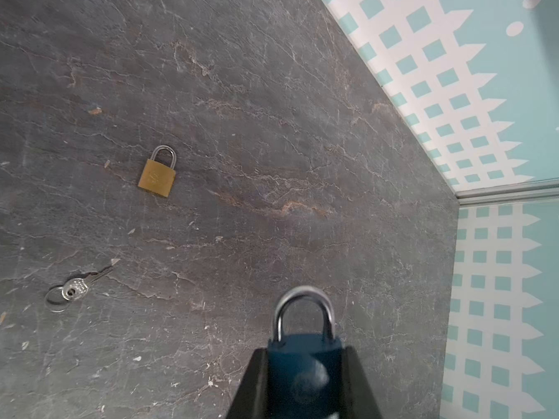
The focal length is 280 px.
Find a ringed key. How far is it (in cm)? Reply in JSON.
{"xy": [78, 285], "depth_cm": 20.3}
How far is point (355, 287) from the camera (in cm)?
41.7
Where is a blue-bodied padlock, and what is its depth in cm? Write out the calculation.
Position in the image: (304, 356)
Edges: (268, 356), (340, 356)
Span in the image = 340 - 268 = 72 px
True span ≈ 2.2 cm
Depth = focal length * true span / span in the image = 280 * 2.2 / 72 = 8.6 cm
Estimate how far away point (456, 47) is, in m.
0.466
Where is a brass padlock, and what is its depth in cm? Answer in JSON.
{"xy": [158, 175], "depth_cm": 23.7}
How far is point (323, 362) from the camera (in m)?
0.082
